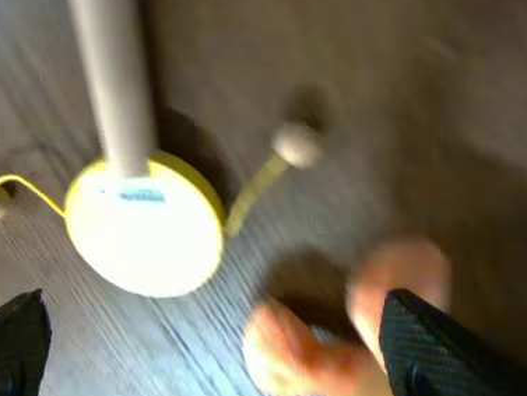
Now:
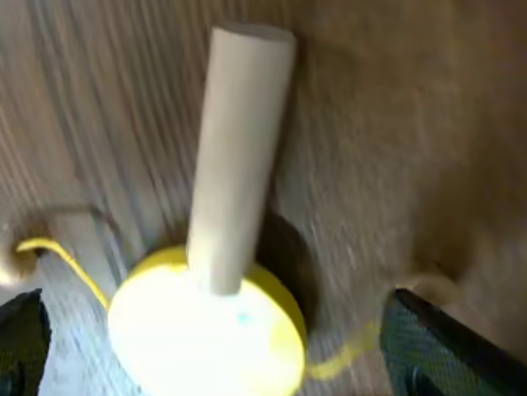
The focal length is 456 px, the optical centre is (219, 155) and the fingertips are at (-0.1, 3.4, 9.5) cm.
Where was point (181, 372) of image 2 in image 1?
[131, 259]
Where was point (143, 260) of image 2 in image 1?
[80, 171]
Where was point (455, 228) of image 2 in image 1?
[307, 88]
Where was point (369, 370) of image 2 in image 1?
[281, 224]
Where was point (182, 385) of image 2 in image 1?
[135, 270]
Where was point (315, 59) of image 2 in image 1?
out of view
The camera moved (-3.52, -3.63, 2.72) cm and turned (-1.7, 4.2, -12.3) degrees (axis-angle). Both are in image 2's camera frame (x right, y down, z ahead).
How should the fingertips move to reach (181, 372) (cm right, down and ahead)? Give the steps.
In image 1: (131, 259)
Lens distortion: small
With the camera's turn undone = (131, 259) rotated by (1.7, -4.2, 12.3) degrees = (78, 222)
Shift in y = 222 − 372 = -150 px
Pixels from centre = 222 − 155 = 67 px
Depth = (focal length × move down − pixels from centre × move ahead) / shift = (456 × (-3.63) − 67 × 2.72) / (-150) = (-1655.28 − 182.24) / (-150) = -1837.52 / (-150) = 12.3 cm
Right of the camera = (x − centre x) × depth / focal length = (181 − 219) × 12.3 / 456 = -1.0 cm
Down from the camera = (y − centre y) × depth / focal length = (372 − 155) × 12.3 / 456 = 5.9 cm
From the fingertips = (right, down, depth) − fingertips = (-1.0, 5.9, 12.3) − (-0.1, 3.4, 9.5) = (-0.9, 2.5, 2.8) cm
Would the fingertips close on that exact spot? no
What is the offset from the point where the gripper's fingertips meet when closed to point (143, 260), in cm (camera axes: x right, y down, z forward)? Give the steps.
In image 1: (80, 171)
Lens distortion: small
With the camera's turn undone = (80, 171) rotated by (1.7, -4.2, 12.3) degrees = (44, 123)
Shift in y = 123 − 260 = -137 px
Pixels from centre = 123 − 155 = -32 px
Depth = (focal length × move down − pixels from centre × move ahead) / shift = (456 × (-3.63) − (-32) × 2.72) / (-137) = (-1655.28 − (-87.04)) / (-137) = -1568.24 / (-137) = 11.4 cm
Right of the camera = (x − centre x) × depth / focal length = (143 − 219) × 11.4 / 456 = -1.9 cm
Down from the camera = (y − centre y) × depth / focal length = (260 − 155) × 11.4 / 456 = 2.6 cm
From the fingertips = (right, down, depth) − fingertips = (-1.9, 2.6, 11.4) − (-0.1, 3.4, 9.5) = (-1.8, -0.8, 1.9) cm
Would the fingertips close on that exact spot? no
